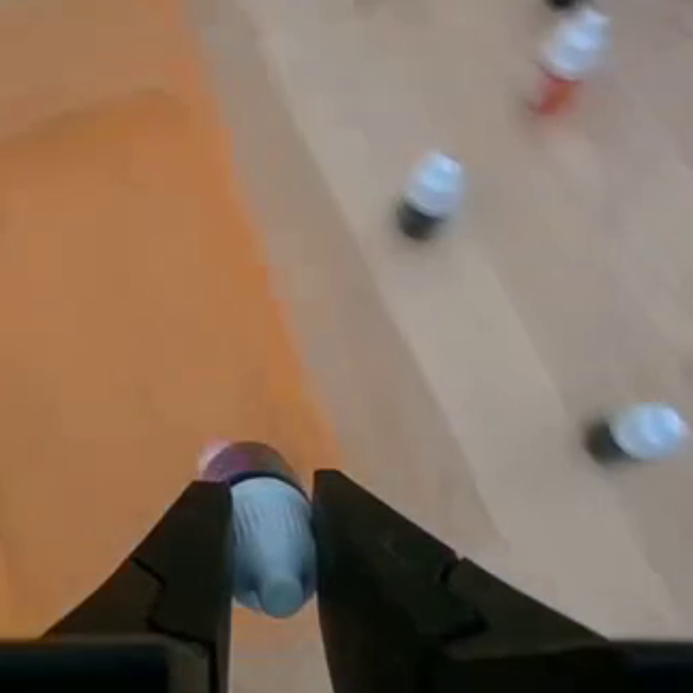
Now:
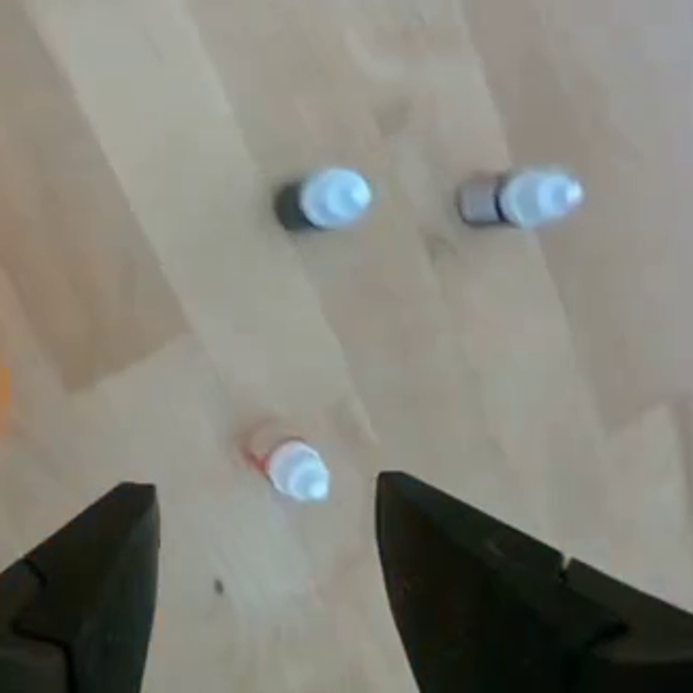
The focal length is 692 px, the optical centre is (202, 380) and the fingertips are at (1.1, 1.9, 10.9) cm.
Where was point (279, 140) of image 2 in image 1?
[586, 384]
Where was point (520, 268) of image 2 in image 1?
out of view
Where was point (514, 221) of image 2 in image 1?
out of view
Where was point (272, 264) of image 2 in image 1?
[584, 490]
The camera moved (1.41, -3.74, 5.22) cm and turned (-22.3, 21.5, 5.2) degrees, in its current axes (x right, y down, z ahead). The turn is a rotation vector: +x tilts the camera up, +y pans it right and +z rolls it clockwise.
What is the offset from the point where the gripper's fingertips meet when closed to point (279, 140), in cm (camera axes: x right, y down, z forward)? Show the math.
Same point in image 1: (586, 384)
Lens distortion: small
Corrected for the turn = (586, 384) rotated by (22.3, -21.5, -5.2) degrees = (295, 92)
Shift in y = 92 − 140 = -48 px
Pixels from centre = 92 − 380 = -288 px
Depth = (focal length × move down − pixels from centre × move ahead) / shift = (692 × (-3.74) − (-288) × 5.22) / (-48) = (-2588.08 − (-1503.36)) / (-48) = -1084.72 / (-48) = 22.6 cm
Right of the camera = (x − centre x) × depth / focal length = (279 − 202) × 22.6 / 692 = 2.5 cm
Down from the camera = (y − centre y) × depth / focal length = (140 − 380) × 22.6 / 692 = -7.8 cm
From the fingertips = (right, down, depth) − fingertips = (2.5, -7.8, 22.6) − (1.1, 1.9, 10.9) = (1.4, -9.7, 11.7) cm
If I closed now, would that point be between the fingertips? no
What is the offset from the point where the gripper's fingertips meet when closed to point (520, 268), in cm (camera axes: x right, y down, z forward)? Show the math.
Same point in image 1: out of view, so can't triangulate
Depth by eye ≈ 26.9 cm
Right of the camera = (x − centre x) × depth / focal length = (520 − 202) × 26.9 / 692 = 12.4 cm
Down from the camera = (y − centre y) × depth / focal length = (268 − 380) × 26.9 / 692 = -4.4 cm
From the fingertips = (right, down, depth) − fingertips = (12.4, -4.4, 26.9) − (1.1, 1.9, 10.9) = (11.3, -6.3, 16.0) cm
If I closed now, would that point be between the fingertips? no
